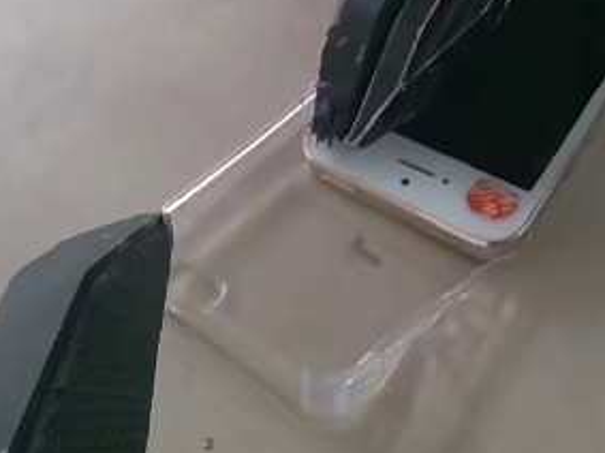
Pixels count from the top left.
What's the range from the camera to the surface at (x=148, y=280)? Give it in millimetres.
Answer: 96 mm or so.
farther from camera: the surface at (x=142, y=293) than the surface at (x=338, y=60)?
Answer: no
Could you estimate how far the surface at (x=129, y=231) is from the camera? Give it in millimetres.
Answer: That's 93 mm.
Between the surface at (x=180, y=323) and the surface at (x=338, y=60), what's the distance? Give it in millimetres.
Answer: approx 66 mm
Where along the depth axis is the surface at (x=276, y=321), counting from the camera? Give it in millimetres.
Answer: It's 175 mm away.
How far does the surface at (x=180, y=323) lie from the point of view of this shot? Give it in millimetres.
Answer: Roughly 174 mm from the viewpoint.
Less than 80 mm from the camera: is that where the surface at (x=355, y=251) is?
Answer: no
